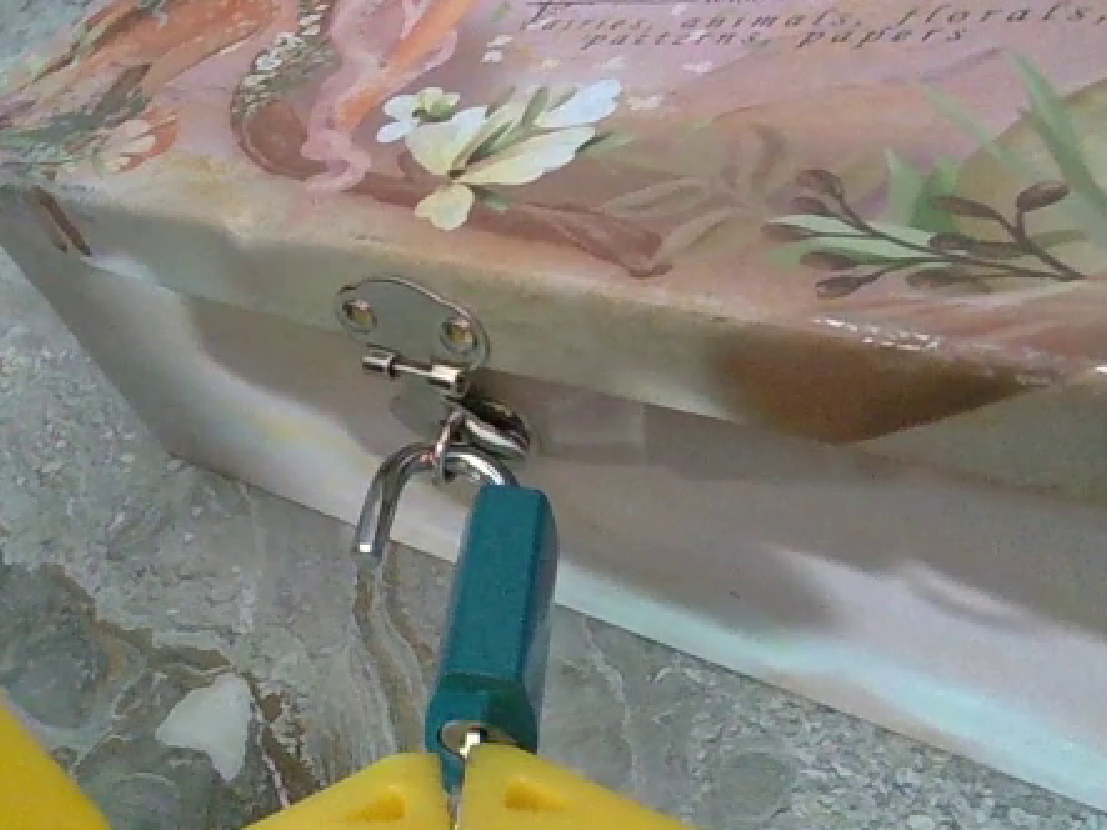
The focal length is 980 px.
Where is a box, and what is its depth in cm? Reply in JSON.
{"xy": [693, 61], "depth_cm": 12.1}
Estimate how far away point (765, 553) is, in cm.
12.8
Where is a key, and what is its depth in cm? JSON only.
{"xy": [456, 771], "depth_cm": 8.7}
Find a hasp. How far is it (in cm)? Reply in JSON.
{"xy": [416, 316], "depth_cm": 12.0}
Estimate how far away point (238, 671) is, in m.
0.190
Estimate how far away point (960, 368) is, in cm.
8.1
